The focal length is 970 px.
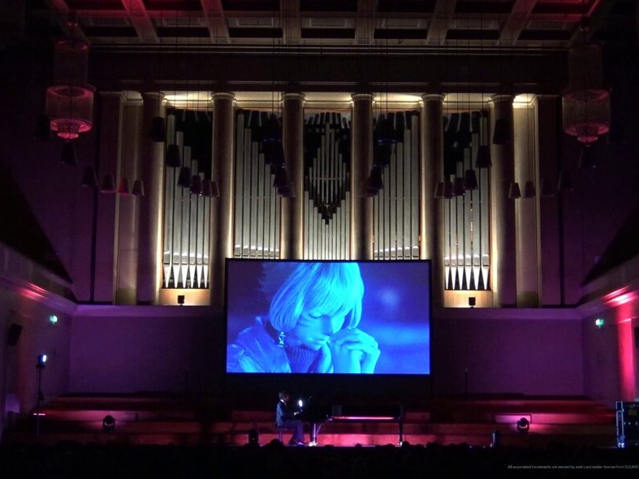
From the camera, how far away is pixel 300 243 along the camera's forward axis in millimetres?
18567

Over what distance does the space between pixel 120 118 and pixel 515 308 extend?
8.42 meters

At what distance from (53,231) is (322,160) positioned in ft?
17.6

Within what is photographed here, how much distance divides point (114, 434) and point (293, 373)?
3482 mm

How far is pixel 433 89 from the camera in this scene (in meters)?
18.7

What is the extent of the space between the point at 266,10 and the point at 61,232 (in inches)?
226

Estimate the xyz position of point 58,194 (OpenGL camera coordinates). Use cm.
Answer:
(-500, 86, -1858)

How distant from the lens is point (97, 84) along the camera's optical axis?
1866cm

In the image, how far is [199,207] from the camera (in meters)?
18.8

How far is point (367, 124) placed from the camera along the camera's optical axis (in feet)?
61.6

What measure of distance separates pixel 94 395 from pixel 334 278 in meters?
4.86

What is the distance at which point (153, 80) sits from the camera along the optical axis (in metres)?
18.7

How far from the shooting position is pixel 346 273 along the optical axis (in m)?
17.7

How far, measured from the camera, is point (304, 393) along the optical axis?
17503 millimetres

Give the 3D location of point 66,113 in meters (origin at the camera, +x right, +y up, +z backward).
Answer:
(-3.00, 1.50, -11.51)

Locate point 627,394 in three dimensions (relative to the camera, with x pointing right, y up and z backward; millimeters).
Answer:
(5108, -2567, -16002)

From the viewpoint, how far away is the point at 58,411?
53.1 feet

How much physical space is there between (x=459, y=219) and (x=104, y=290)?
6.95m
